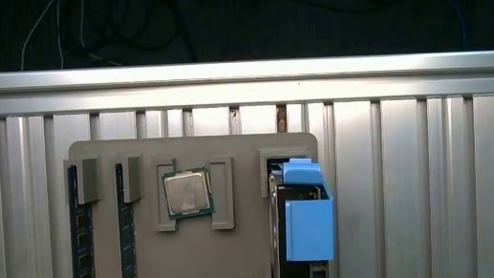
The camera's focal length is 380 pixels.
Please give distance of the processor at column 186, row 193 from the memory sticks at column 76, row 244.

92 millimeters

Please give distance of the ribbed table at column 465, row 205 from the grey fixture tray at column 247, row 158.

192 millimeters

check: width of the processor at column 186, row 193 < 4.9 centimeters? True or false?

true

